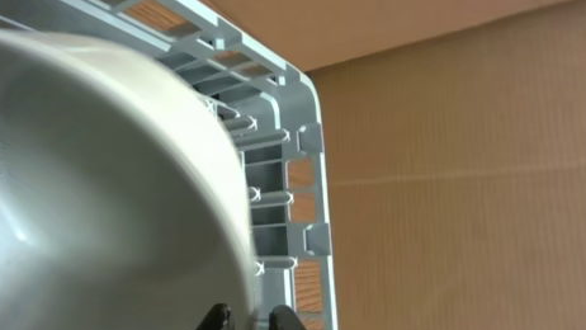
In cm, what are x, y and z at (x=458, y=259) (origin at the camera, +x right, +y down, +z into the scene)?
(20.9, 12.1, 54.5)

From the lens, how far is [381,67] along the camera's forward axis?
0.638m

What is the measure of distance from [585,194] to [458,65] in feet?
0.720

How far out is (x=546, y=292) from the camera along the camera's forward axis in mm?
498

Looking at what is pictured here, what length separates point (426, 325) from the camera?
21.46 inches

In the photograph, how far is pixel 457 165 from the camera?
0.567 metres

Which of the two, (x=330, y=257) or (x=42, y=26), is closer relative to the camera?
(x=42, y=26)

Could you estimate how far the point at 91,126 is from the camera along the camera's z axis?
11.2cm

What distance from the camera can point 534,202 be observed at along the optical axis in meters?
0.521

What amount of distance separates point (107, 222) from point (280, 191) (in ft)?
0.870

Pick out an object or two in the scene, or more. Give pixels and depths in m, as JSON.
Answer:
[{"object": "white bowl", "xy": [26, 203], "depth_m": 0.126}]

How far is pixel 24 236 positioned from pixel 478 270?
20.68 inches

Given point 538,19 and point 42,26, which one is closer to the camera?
point 42,26

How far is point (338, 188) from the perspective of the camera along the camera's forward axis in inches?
24.99

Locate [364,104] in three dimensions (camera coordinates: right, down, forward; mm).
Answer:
(106, -91, 640)

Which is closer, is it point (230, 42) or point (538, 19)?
point (230, 42)

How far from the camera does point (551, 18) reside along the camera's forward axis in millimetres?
549

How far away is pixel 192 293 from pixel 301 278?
25.8cm
